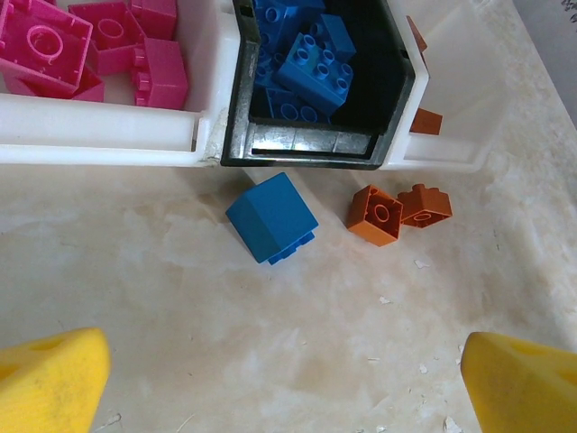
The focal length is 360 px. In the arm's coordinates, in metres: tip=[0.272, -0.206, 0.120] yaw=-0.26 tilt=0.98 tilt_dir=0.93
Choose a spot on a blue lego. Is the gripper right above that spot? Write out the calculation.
Blue lego: at (311, 72)
Spot straight below the gripper: (182, 362)
Offset right in the picture ≈ 0.048 m
Offset up in the picture ≈ 0.174 m
Picture right, in the arm's axes = (cos(yaw), sin(yaw)) = (cos(-0.26), sin(-0.26)) = (0.966, -0.257)
Picture up, in the arm's axes = (-sin(yaw), cos(yaw)) = (0.257, 0.966)
Move = offset right × picture right + offset up × picture up = 0.048 × (0.966, -0.257) + 0.174 × (0.257, 0.966) = (0.091, 0.156) m
New position = tip + move = (0.272, -0.206) + (0.091, 0.156) = (0.363, -0.050) m
Distance to move = √(0.091² + 0.156²) = 0.181 m
Lined up (within 0.02 m)? 0.181 ≥ 0.02, so no
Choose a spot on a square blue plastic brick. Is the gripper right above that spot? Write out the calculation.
Square blue plastic brick: at (271, 216)
Spot straight below the gripper: (182, 362)
Offset right in the picture ≈ 0.032 m
Offset up in the picture ≈ 0.076 m
Picture right, in the arm's axes = (cos(yaw), sin(yaw)) = (cos(-0.26), sin(-0.26)) = (0.966, -0.257)
Picture up, in the arm's axes = (-sin(yaw), cos(yaw)) = (0.257, 0.966)
Move = offset right × picture right + offset up × picture up = 0.032 × (0.966, -0.257) + 0.076 × (0.257, 0.966) = (0.050, 0.065) m
New position = tip + move = (0.272, -0.206) + (0.050, 0.065) = (0.322, -0.141) m
Distance to move = √(0.050² + 0.065²) = 0.082 m
Lined up (within 0.02 m)? 0.082 ≥ 0.02, so no
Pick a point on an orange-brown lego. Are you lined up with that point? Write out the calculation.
Orange-brown lego: at (375, 212)
Spot straight below the gripper: (182, 362)
Offset right in the picture ≈ 0.115 m
Offset up in the picture ≈ 0.101 m
Picture right, in the arm's axes = (cos(yaw), sin(yaw)) = (cos(-0.26), sin(-0.26)) = (0.966, -0.257)
Picture up, in the arm's axes = (-sin(yaw), cos(yaw)) = (0.257, 0.966)
Move = offset right × picture right + offset up × picture up = 0.115 × (0.966, -0.257) + 0.101 × (0.257, 0.966) = (0.137, 0.068) m
New position = tip + move = (0.272, -0.206) + (0.137, 0.068) = (0.409, -0.138) m
Distance to move = √(0.137² + 0.068²) = 0.153 m
Lined up (within 0.02 m)? 0.153 ≥ 0.02, so no
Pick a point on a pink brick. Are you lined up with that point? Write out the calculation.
Pink brick: at (45, 40)
Spot straight below the gripper: (182, 362)
Offset right in the picture ≈ -0.089 m
Offset up in the picture ≈ 0.129 m
Picture right, in the arm's axes = (cos(yaw), sin(yaw)) = (cos(-0.26), sin(-0.26)) = (0.966, -0.257)
Picture up, in the arm's axes = (-sin(yaw), cos(yaw)) = (0.257, 0.966)
Move = offset right × picture right + offset up × picture up = -0.089 × (0.966, -0.257) + 0.129 × (0.257, 0.966) = (-0.053, 0.147) m
New position = tip + move = (0.272, -0.206) + (-0.053, 0.147) = (0.219, -0.059) m
Distance to move = √((-0.053)² + 0.147²) = 0.156 m
Lined up (within 0.02 m)? 0.156 ≥ 0.02, so no
